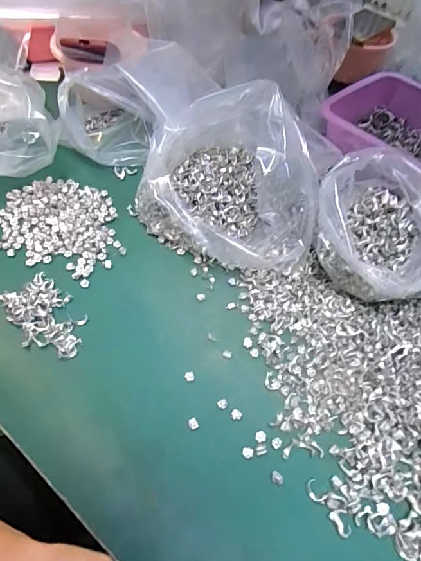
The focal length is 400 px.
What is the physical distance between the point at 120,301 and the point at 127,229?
110 mm

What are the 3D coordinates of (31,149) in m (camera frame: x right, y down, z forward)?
(-0.207, -0.152, 0.449)

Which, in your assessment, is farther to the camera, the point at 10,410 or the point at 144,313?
the point at 144,313

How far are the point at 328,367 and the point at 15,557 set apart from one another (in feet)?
1.02

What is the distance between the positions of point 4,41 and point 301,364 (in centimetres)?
70.4

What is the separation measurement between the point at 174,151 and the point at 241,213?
0.368 ft

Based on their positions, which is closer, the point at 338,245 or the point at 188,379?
the point at 188,379

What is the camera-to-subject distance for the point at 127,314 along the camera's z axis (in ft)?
1.44

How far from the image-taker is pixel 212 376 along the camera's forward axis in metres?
0.41

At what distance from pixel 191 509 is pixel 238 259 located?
272mm

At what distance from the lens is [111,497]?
0.33 m

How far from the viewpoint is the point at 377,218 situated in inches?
17.21

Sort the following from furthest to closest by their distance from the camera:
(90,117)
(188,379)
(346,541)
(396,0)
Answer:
1. (396,0)
2. (90,117)
3. (188,379)
4. (346,541)

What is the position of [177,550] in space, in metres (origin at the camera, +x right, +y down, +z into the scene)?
(-0.026, 0.209, 0.318)

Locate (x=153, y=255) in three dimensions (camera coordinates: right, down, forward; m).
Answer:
(-0.070, -0.032, 0.492)

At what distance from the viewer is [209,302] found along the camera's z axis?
18.10 inches

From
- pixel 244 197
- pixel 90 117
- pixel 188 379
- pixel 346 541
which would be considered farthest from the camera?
pixel 90 117

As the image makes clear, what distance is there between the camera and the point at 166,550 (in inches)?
12.47

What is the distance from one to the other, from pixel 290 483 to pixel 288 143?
32.8 cm

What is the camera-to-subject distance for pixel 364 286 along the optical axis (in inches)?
17.16

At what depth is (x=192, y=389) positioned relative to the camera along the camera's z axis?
398 mm

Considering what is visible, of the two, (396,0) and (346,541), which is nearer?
(346,541)

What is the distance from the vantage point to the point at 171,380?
0.40 metres
